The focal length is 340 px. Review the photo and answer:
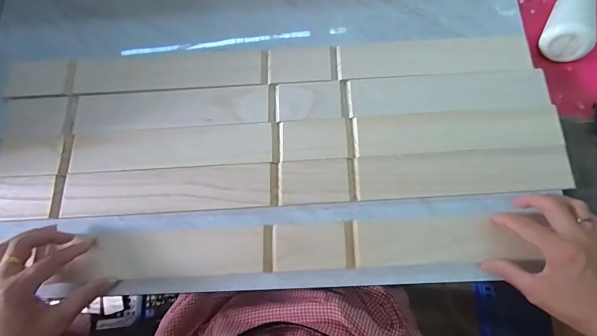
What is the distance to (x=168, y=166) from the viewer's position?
1.490 feet

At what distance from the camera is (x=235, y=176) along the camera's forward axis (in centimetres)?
43.9

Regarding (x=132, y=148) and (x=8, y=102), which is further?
(x=8, y=102)

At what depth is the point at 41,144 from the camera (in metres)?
0.49

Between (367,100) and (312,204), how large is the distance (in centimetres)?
16.3

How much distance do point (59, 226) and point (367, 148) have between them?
39.2cm

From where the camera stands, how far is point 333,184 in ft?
1.40

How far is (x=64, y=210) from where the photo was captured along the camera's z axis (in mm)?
473

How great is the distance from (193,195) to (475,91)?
408 mm

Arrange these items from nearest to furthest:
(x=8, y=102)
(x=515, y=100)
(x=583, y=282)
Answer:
(x=583, y=282) < (x=515, y=100) < (x=8, y=102)

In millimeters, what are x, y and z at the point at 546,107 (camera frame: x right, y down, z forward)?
(332, -81, 417)

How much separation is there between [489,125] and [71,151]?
0.57m

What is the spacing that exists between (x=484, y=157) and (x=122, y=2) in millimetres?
598

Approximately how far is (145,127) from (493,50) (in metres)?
0.50

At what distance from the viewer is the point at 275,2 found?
0.53 metres

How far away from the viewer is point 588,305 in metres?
0.28

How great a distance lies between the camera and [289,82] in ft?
1.59

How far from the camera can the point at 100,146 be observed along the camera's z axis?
1.610ft

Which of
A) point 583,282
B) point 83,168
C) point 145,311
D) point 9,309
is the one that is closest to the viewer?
point 583,282

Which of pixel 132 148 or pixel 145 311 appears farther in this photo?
pixel 145 311

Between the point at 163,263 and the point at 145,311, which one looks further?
the point at 145,311

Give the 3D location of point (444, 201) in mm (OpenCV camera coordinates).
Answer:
(189, 42, 416)

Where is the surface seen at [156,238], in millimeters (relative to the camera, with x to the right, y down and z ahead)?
(-175, 88, 446)
